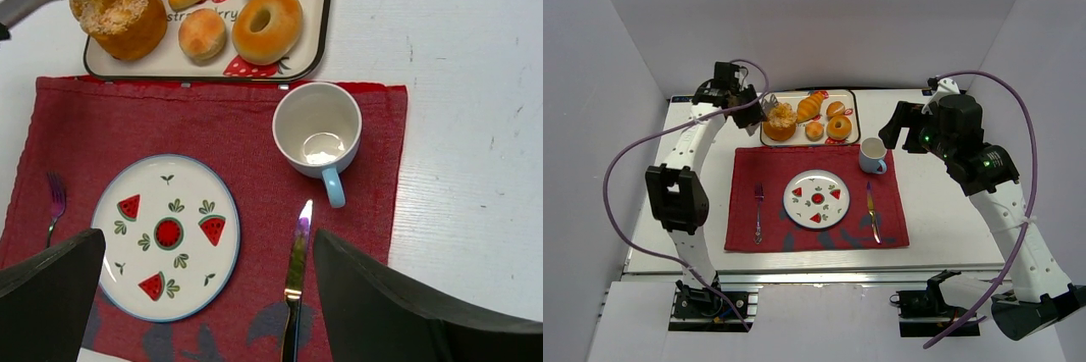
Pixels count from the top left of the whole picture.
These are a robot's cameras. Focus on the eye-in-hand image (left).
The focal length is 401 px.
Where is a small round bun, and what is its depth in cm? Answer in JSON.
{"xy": [202, 35], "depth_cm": 51.1}
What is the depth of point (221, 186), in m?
0.49
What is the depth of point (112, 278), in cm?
51.3
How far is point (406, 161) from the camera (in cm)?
43.9
